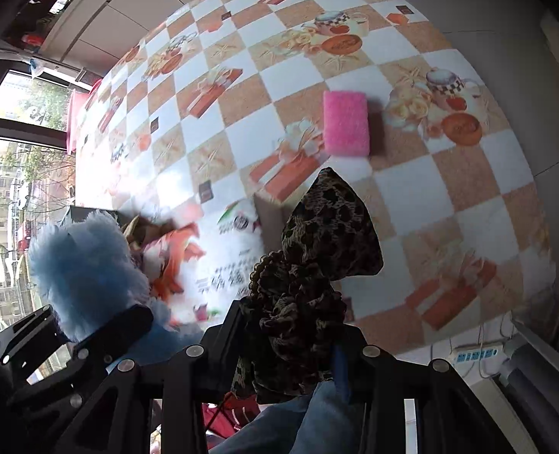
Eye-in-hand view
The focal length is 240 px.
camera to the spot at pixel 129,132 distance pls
Approx. 13.6 inches
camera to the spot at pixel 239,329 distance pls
Approx. 3.7 inches
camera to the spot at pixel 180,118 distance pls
Approx. 11.8 inches
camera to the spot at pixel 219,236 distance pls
Approx. 7.4 inches
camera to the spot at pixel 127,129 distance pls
Approx. 13.7 inches
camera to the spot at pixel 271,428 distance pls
Approx. 13.5 inches
